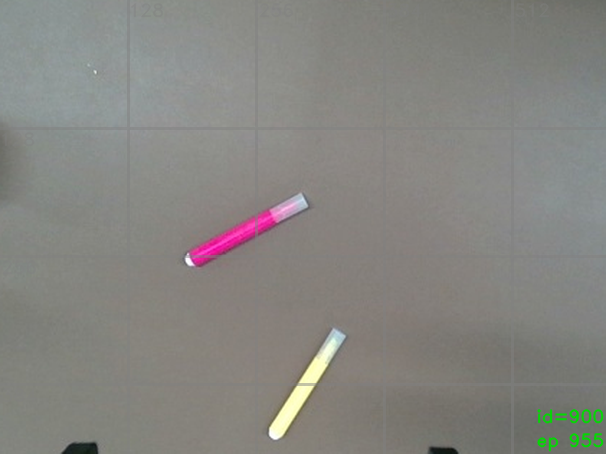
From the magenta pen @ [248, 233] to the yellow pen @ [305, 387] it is 17 cm.
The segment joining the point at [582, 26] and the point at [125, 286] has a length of 52 cm.
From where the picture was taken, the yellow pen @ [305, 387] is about 57 cm away.
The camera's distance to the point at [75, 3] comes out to 55 cm.
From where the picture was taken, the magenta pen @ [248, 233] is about 55 cm away.
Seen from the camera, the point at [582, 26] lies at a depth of 54 cm.
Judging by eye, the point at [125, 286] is 56 cm from the camera.
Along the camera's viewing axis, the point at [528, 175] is 55 cm out.
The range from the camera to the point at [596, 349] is 57 cm.
